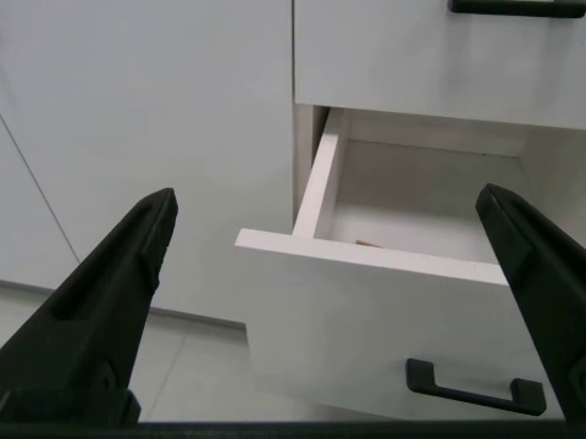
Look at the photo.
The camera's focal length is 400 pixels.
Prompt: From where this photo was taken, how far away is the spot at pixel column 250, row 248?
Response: 10.5 inches

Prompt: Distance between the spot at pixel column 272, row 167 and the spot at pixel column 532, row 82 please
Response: 10.9 inches

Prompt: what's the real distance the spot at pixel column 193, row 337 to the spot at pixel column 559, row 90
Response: 26.7 inches

